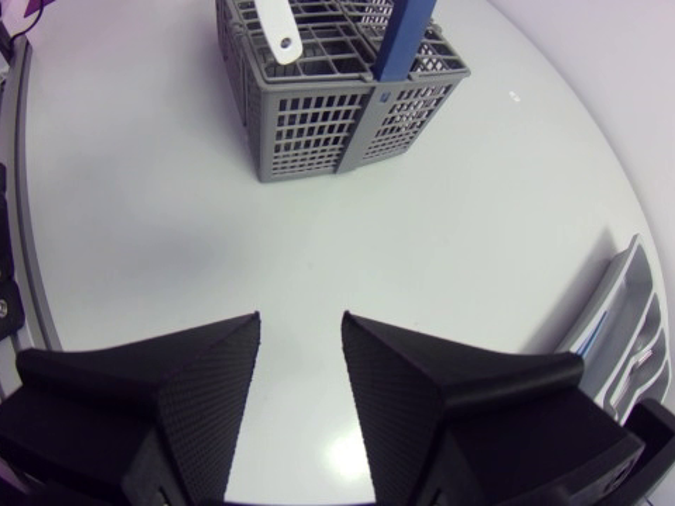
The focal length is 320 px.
pixel (238, 243) farther than pixel (198, 339) by: 17.0 centimetres
estimated 3D distance, pixel (384, 465) to the white utensil handle seen at (280, 34): 16.6 centimetres
distance from camera to the white utensil handle seen at (280, 34): 11.9 centimetres
distance camera to pixel (487, 73): 38.4 centimetres
lens-to-pixel (206, 198) distance: 24.2 centimetres
pixel (314, 318) camera depth: 23.7 centimetres
